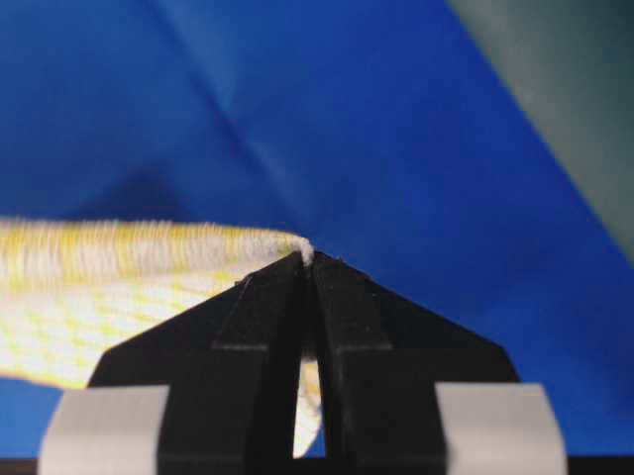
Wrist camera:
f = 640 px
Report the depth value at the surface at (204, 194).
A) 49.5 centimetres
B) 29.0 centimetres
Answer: B)
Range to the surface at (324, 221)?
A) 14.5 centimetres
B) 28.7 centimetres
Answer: B)
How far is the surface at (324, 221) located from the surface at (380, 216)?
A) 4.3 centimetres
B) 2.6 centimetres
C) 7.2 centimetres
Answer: B)
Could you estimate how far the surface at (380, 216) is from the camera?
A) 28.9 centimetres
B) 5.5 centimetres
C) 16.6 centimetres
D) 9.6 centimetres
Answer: A)
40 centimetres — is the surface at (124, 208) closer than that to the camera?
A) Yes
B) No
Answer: A)
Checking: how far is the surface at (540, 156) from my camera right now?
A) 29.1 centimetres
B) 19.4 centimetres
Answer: A)
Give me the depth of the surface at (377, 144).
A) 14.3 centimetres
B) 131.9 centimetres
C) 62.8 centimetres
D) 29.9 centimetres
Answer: D)
